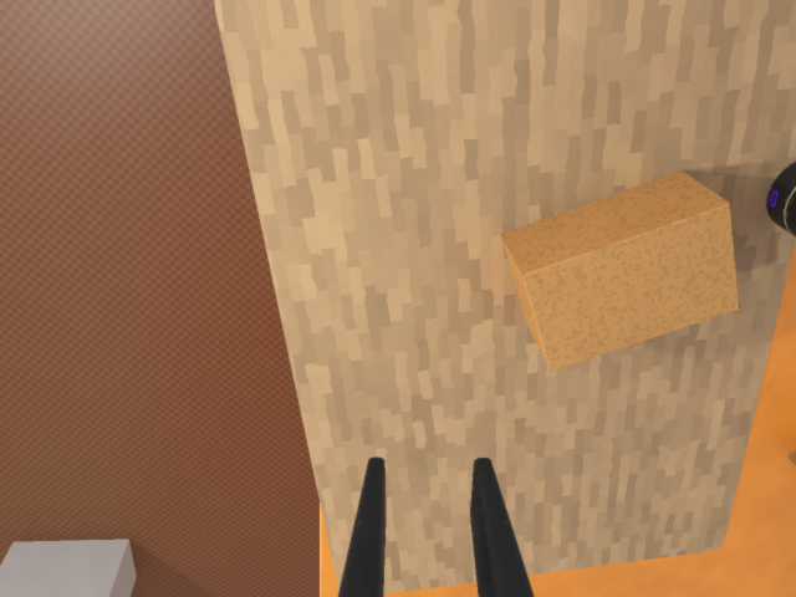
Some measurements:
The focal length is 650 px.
Prompt: From the tips of the fingers, how far is it to the box seen at <624, 269>, in inches? No need to be exact.
Response: Approx. 12 inches.

Prompt: I need the approach-axis distance from the fingertips to the surface at <692, 13>. Measure in inches. No need to be exact.
Response: Approx. 13 inches.

Prompt: Could you work out how far sideways the hand must move to line up with the surface at <782, 151>, in inches? No need to be exact.
Response: Right: 10 inches.

Prompt: How much should the hand move in the plane normal to the approach direction to point right at the surface at <692, 13>, in inches? No need to be exact.
Response: Right: 7 inches and up: 2 inches.

Prompt: sideways offset the surface at <578, 238> vs gripper
Measure in inches. No need to be exact.
Response: Right: 4 inches.

